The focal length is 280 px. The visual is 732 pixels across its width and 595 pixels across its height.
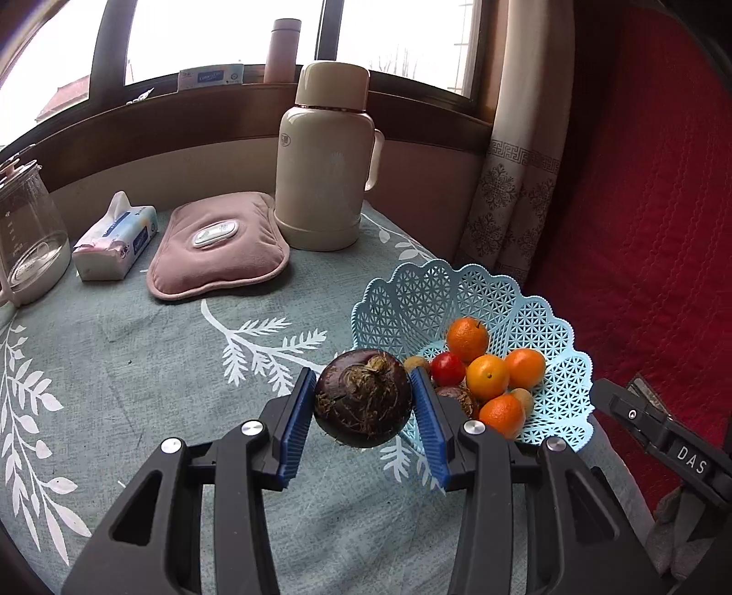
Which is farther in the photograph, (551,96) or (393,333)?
(551,96)

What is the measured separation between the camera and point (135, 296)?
0.238 metres

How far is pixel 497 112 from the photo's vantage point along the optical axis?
2.089 feet

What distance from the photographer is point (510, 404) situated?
171mm

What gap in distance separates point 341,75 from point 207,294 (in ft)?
0.932

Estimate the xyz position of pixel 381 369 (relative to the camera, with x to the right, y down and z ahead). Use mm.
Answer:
(7, 26, 108)

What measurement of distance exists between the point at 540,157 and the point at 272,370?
895 millimetres

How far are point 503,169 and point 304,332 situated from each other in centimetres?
76.8

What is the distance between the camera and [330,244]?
14.34 inches

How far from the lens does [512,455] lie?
0.065m

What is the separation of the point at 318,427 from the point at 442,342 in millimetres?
144

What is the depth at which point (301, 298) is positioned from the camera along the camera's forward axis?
28.3 centimetres

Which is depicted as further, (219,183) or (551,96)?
(551,96)

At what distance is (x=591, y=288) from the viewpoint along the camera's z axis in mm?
707

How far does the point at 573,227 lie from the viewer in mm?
731

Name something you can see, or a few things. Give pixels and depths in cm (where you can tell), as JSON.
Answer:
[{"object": "glass kettle", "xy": [28, 238]}, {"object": "light blue lattice basket", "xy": [458, 283], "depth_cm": 27.8}, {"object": "dark brown round fruit", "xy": [366, 408], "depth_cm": 10.0}, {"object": "cream thermos", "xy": [327, 174], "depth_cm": 30.9}, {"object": "tissue pack", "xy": [117, 242]}, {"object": "red fruit", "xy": [447, 369], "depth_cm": 20.8}]

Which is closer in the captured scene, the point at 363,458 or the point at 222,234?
the point at 363,458

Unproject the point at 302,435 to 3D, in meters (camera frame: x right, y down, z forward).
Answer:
(-0.021, 0.046, 0.088)
